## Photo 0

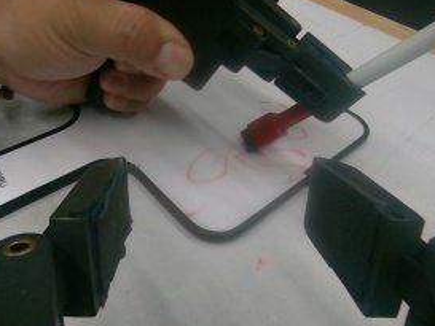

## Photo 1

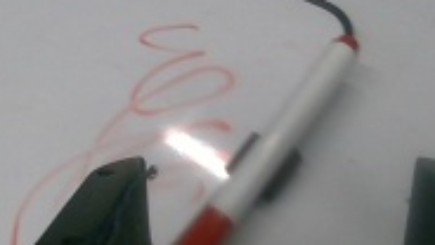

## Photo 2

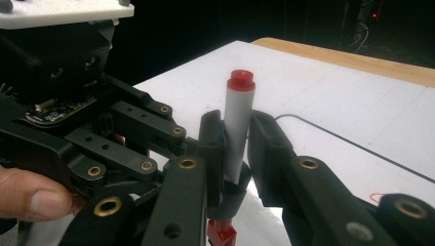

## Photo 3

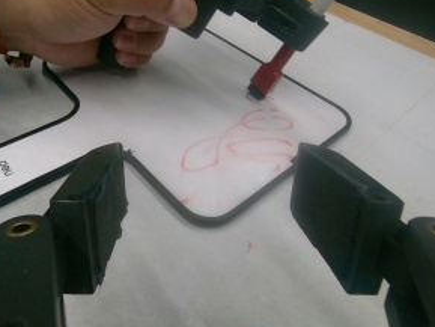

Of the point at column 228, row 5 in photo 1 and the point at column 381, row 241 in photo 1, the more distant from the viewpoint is the point at column 228, row 5 in photo 1.
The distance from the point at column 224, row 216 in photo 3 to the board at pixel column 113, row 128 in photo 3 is 9.4 centimetres.
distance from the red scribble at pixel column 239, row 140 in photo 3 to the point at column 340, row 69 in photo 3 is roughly 15.5 centimetres
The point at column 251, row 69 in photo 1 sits 18.8 centimetres from the camera.
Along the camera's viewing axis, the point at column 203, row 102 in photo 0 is 25.1 centimetres out.
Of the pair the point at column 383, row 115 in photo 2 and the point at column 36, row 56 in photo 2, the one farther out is the point at column 383, row 115 in photo 2.
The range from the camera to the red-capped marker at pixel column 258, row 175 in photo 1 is 15.6 centimetres.
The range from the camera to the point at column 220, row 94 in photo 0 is 26.0 centimetres.
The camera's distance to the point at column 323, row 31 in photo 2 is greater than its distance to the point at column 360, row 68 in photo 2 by 100.9 centimetres.
